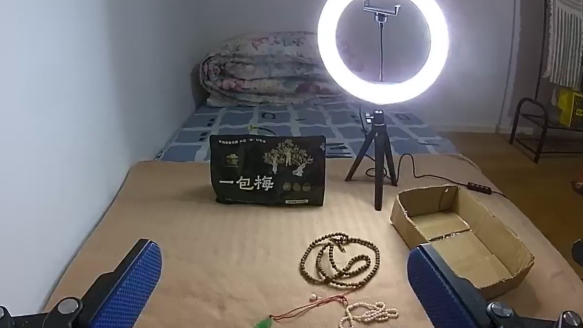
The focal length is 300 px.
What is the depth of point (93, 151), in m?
0.542
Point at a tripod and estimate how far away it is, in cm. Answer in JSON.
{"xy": [382, 48], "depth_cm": 51.8}
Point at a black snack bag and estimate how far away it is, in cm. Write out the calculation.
Pixel: (269, 171)
Opposite edges: (209, 169), (325, 171)
Span in the image = sqrt((325 - 209)**2 + (171 - 169)**2) = 116 px
Actual span ~ 23.3 cm
Depth = focal length * actual span / span in the image = 300 * 23.3 / 116 = 60.3 cm
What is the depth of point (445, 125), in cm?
191.8
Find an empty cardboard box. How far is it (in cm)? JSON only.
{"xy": [493, 236], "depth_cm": 43.0}
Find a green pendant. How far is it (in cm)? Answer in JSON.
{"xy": [264, 327], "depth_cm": 35.0}
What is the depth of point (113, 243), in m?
0.477
